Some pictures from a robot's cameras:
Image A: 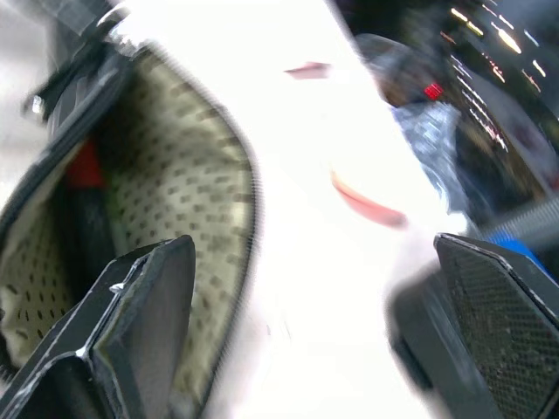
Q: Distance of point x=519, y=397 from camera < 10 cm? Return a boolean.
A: True
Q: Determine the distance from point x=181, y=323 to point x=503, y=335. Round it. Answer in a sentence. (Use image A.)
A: Point x=181, y=323 and point x=503, y=335 sit about 7 cm from each other.
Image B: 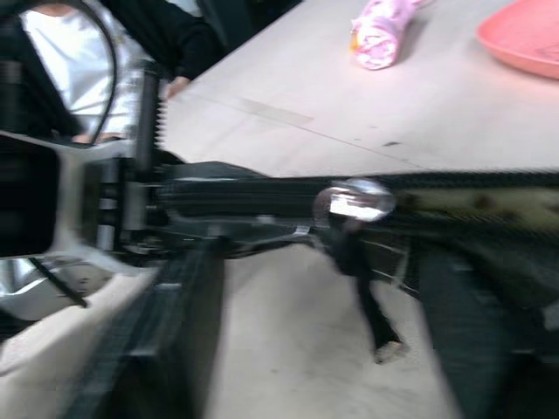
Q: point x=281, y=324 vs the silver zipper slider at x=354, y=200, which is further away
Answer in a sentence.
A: Of point x=281, y=324 and the silver zipper slider at x=354, y=200, the one sitting further away is point x=281, y=324.
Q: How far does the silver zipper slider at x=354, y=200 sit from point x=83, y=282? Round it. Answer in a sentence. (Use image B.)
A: The estimated distance from the silver zipper slider at x=354, y=200 to point x=83, y=282 is 24 cm.
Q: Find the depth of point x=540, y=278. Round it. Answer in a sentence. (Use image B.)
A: The distance between the lens and point x=540, y=278 is 7 cm.
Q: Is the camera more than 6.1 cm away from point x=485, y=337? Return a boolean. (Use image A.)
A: True
